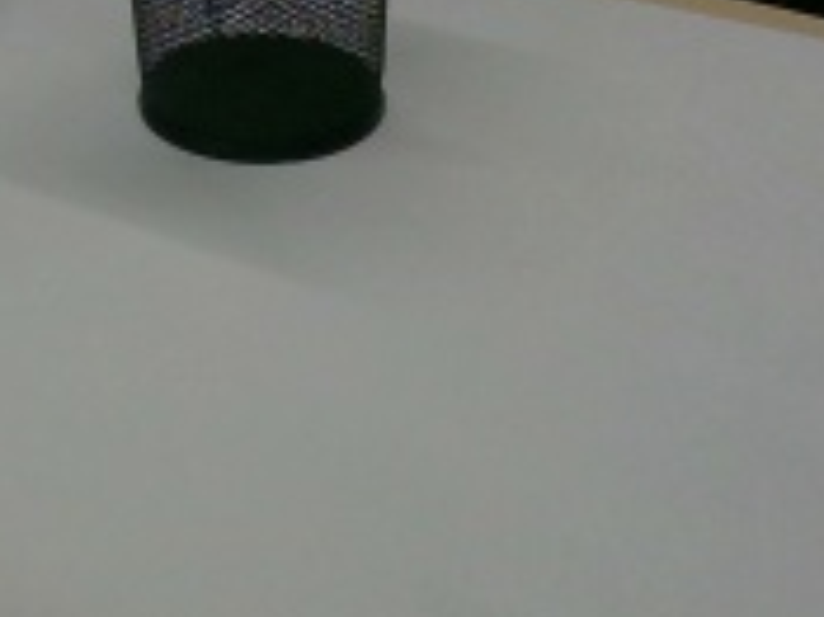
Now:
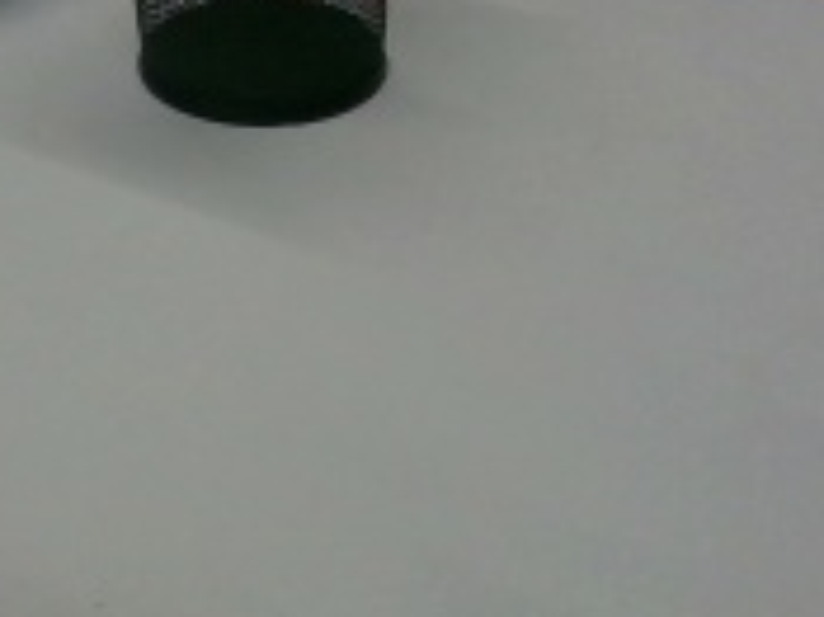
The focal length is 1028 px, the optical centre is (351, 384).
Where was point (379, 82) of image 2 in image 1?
[377, 120]
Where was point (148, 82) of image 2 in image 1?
[148, 119]
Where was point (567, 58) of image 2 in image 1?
[561, 92]
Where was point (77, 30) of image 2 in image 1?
[75, 68]
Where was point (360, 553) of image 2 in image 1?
[371, 588]
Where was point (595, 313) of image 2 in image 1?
[598, 344]
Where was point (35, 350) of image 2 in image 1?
[39, 388]
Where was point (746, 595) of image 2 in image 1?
out of view
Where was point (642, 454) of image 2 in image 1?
[650, 485]
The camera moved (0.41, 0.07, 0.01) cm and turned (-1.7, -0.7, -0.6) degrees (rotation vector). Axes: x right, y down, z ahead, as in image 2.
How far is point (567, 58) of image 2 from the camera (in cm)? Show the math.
Match in image 1: (561, 92)
Lens distortion: small
Corrected for the turn = (561, 92) rotated by (1.7, 0.7, 0.6) degrees = (579, 60)
Disparity in x = 579 - 567 = 12 px
Pixels from centre = 579 - 351 = 228 px
Depth = (focal length * move right - pixels from centre * move ahead) / disparity = (1028 * 0.41 - 228 * 0.01) / 12 = (421.48 - 2.28) / 12 = 419.2 / 12 = 34.9 cm
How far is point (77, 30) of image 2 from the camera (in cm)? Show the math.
Match in image 1: (75, 68)
Lens distortion: small
Corrected for the turn = (75, 68) rotated by (1.7, 0.7, 0.6) degrees = (89, 33)
Disparity in x = 89 - 77 = 12 px
Pixels from centre = 89 - 351 = -262 px
Depth = (focal length * move right - pixels from centre * move ahead) / disparity = (1028 * 0.41 - (-262) * 0.01) / 12 = (421.48 - (-2.62)) / 12 = 424.1 / 12 = 35.3 cm
